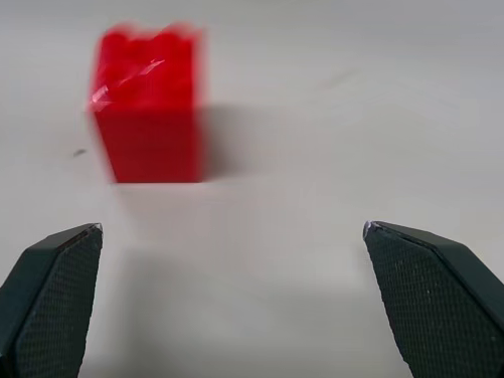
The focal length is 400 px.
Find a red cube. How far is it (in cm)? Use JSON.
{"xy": [148, 101], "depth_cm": 9.8}
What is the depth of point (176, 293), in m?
0.106
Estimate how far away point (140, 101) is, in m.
0.098
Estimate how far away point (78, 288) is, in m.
0.082
